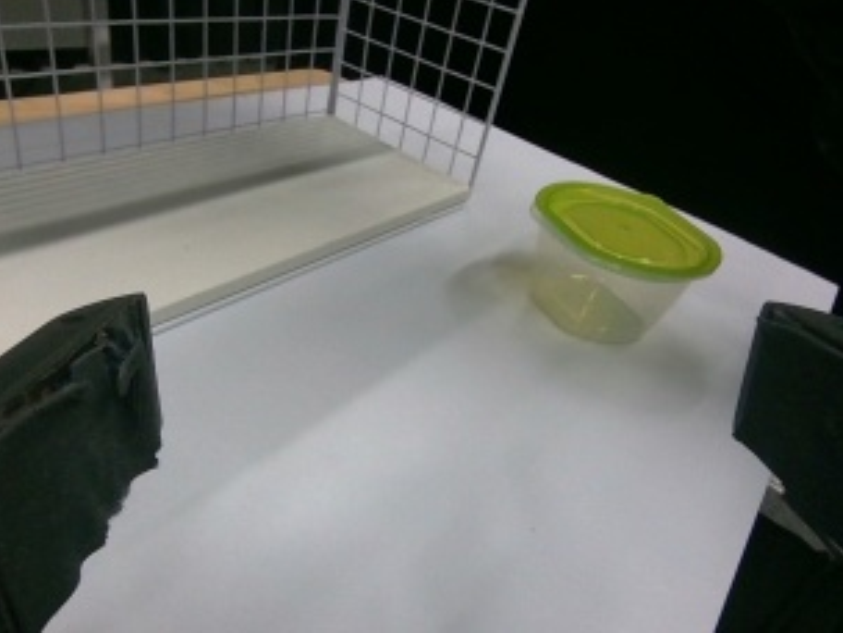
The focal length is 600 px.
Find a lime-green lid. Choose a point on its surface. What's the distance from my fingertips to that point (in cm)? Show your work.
Where the fingertips would meet: pixel (442, 340), depth ≈ 11.4 cm
Lime-green lid: pixel (614, 223), depth ≈ 35.3 cm
Forward = object depth - fingertip depth = 35.3 - 11.4 = 23.9 cm
Right of the fingertips ≈ 12.1 cm
Down from the fingertips ≈ -5.3 cm
Total distance = sqrt(forward^2 + right^2 + down^2) = sqrt(23.9^2 + 12.1^2 + (-5.3)^2) = 27.3 cm
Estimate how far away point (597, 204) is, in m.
0.366
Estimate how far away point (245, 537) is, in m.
0.212
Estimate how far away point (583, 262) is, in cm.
32.1
